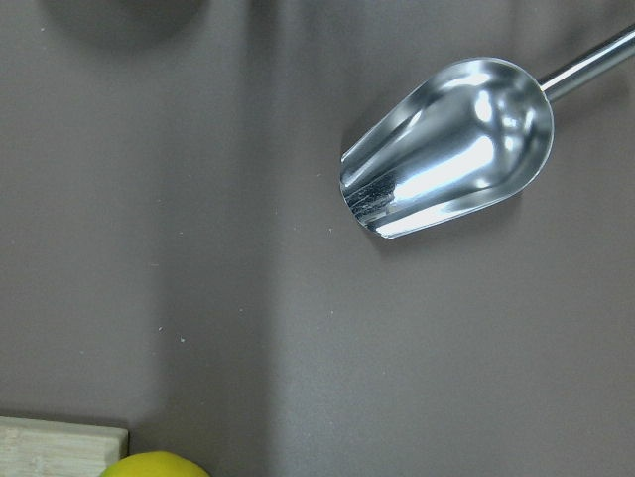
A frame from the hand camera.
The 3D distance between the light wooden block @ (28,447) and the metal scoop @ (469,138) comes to 0.40 m.
